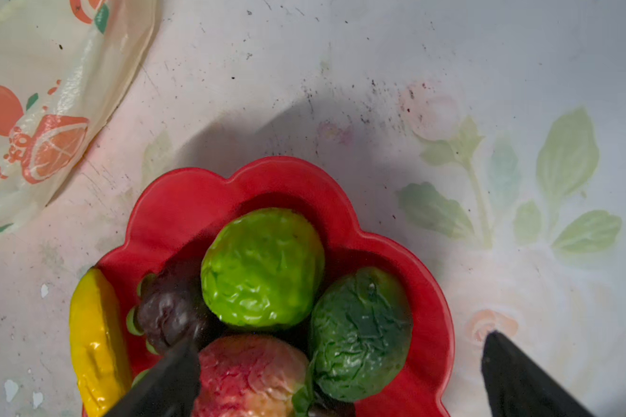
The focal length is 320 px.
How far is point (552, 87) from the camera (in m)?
0.198
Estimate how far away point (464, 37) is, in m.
0.213
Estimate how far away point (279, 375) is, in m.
0.152
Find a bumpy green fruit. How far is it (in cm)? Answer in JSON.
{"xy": [261, 267], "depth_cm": 16.8}
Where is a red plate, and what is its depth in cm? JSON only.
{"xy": [189, 202], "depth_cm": 22.0}
